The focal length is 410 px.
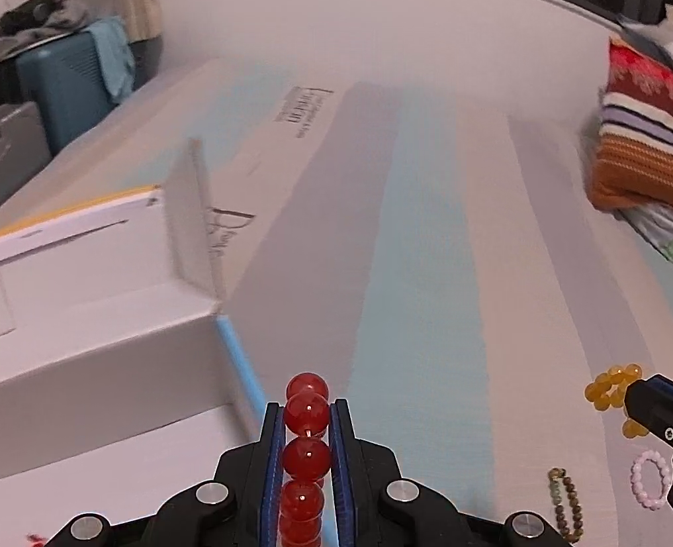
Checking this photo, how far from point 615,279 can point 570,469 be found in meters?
0.422

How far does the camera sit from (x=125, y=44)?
0.914 meters

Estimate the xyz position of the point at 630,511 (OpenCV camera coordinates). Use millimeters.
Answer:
(311, 227, 281)

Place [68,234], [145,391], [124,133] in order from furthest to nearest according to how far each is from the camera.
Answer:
[124,133], [68,234], [145,391]

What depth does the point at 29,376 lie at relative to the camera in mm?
206

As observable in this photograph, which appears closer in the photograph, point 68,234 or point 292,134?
point 68,234

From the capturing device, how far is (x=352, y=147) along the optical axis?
0.804 meters

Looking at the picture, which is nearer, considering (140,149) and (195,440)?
(195,440)

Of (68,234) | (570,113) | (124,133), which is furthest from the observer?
(570,113)

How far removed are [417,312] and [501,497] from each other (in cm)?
22.8

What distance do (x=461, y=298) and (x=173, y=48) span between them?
1152 mm

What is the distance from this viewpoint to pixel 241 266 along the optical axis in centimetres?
49.3

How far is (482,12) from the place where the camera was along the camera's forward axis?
891 millimetres

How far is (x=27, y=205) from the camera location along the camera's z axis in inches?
22.61

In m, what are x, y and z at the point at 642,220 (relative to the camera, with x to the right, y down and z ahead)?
(0.703, -0.145, 0.736)

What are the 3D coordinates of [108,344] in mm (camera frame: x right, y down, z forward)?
(-148, 43, 231)

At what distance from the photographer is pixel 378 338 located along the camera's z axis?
0.426m

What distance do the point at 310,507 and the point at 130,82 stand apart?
1242 millimetres

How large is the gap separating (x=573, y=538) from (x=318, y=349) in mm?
314

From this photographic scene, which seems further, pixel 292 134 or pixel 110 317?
pixel 292 134

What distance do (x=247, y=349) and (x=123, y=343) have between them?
6.63 inches

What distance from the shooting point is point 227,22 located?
101.3cm

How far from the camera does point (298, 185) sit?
67.2 centimetres
